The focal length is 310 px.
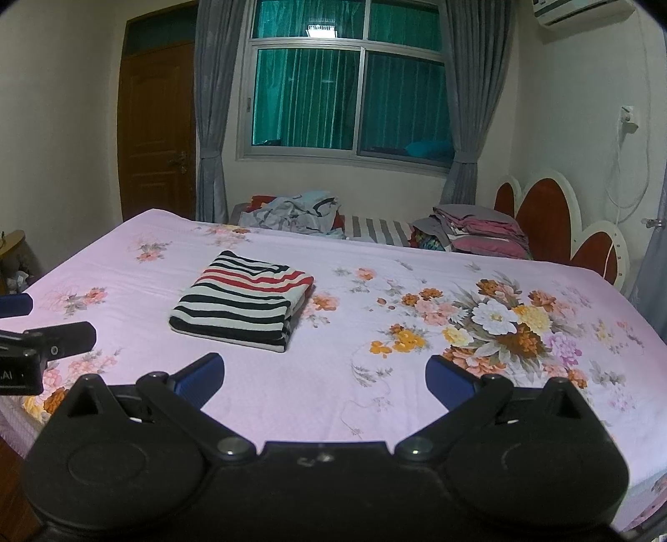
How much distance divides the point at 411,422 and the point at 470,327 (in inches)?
12.03

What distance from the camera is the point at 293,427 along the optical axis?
367mm

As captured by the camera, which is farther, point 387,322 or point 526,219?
point 526,219

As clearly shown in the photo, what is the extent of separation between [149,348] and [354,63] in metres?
2.267

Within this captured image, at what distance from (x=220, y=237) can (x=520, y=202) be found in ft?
6.048

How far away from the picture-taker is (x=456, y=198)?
2128 mm

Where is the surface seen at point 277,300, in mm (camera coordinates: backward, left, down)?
(-568, 95, 30)

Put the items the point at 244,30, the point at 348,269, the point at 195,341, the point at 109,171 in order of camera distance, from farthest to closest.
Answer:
the point at 109,171, the point at 244,30, the point at 348,269, the point at 195,341

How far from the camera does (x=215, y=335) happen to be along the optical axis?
503 mm

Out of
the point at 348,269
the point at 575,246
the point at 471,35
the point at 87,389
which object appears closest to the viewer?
the point at 87,389

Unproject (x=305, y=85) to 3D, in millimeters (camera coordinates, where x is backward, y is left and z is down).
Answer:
(-1947, 166, -1467)

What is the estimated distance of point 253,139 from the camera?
2.155m

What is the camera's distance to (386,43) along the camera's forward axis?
5.708 ft

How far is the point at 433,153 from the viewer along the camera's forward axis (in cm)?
211.7

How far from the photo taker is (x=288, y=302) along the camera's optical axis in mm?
543

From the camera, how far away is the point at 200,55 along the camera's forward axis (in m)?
1.635

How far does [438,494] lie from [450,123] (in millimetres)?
2384

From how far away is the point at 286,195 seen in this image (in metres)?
2.241

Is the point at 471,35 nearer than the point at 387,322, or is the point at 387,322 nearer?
the point at 387,322

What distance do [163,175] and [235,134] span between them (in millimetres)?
712

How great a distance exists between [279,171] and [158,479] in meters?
2.337

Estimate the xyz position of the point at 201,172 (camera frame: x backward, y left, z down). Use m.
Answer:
(-2.067, 0.946, -0.829)

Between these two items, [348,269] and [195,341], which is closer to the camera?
[195,341]
